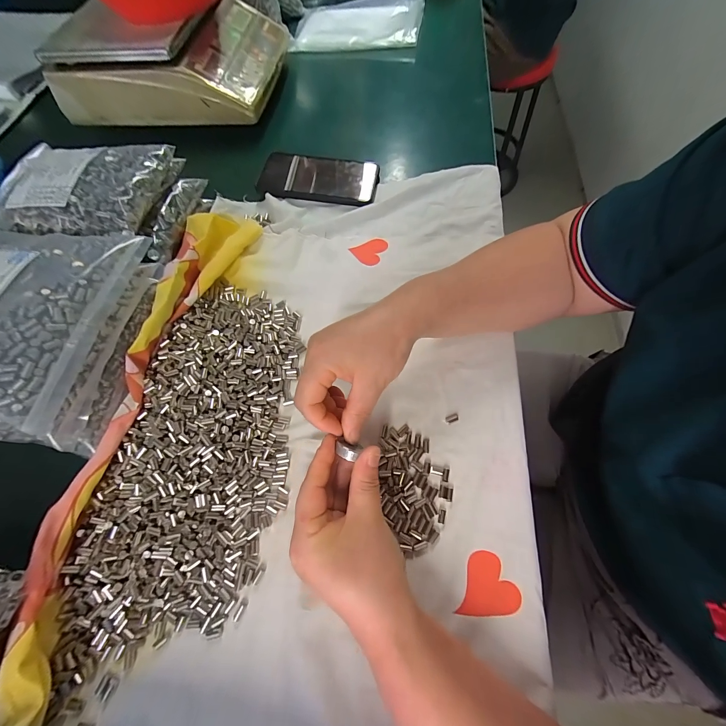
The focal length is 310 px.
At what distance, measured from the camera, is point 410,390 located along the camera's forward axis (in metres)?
0.303

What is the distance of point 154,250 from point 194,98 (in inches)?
11.54

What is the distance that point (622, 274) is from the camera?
234 mm

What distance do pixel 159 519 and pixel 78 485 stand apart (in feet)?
0.220

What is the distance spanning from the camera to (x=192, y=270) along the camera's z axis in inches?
14.07

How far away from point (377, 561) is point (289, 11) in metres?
1.004

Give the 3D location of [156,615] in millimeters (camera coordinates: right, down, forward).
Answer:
(-158, 194, 238)

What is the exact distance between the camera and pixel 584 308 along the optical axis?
0.987 feet

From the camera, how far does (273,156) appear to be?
0.446m

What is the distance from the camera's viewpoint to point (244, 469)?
0.913 feet

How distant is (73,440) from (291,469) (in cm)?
19.2

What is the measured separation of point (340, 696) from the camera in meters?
0.212

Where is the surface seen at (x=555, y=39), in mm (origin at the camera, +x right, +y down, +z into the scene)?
(623, -1047, 1003)

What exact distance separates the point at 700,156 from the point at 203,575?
0.440 metres

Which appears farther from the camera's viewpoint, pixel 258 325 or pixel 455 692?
pixel 258 325

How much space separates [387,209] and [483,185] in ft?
0.444

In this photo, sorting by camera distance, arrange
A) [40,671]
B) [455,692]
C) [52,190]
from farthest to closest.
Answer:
[52,190]
[40,671]
[455,692]

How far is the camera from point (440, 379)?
1.006ft

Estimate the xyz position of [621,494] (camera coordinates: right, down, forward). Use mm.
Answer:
(210, 107, 251)

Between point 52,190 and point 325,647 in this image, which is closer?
point 325,647

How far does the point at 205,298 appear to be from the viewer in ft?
1.190

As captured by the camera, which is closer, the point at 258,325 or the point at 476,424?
the point at 476,424

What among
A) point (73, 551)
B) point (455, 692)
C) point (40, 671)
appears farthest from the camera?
point (73, 551)
